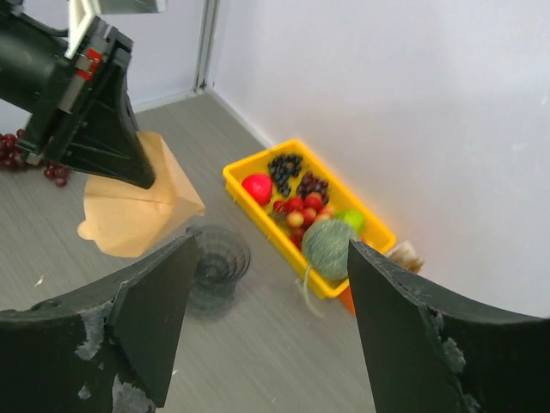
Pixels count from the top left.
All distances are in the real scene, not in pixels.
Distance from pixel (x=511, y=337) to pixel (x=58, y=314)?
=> 7.9 centimeters.
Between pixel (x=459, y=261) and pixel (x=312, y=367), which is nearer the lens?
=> Pixel (x=312, y=367).
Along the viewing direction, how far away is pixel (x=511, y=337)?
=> 4.8 centimeters.
